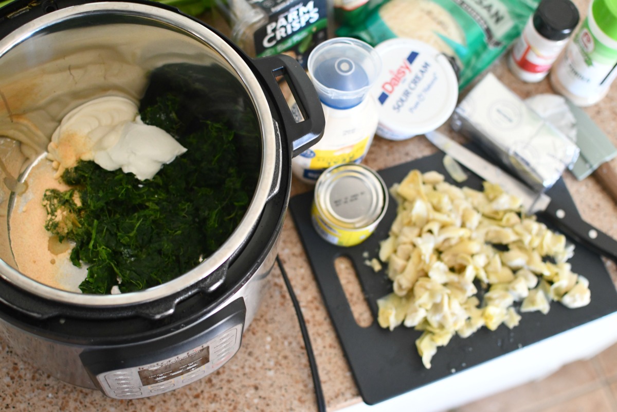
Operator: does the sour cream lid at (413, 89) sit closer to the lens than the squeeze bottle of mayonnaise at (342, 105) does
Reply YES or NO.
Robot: NO
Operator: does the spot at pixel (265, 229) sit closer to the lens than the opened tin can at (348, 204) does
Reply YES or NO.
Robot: YES
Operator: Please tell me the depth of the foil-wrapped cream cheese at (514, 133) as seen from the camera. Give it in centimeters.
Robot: 84.9 cm
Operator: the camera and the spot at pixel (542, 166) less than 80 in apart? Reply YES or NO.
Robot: YES
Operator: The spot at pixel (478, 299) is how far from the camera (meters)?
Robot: 0.810 m
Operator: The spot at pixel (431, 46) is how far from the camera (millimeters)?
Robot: 863 mm
